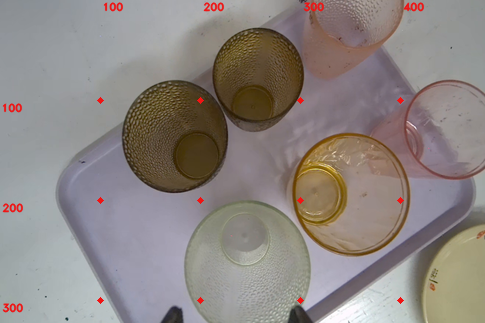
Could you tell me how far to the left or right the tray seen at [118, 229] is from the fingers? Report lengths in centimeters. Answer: left: 12 centimetres
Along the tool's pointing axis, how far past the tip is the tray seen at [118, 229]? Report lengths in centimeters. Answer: 16 centimetres
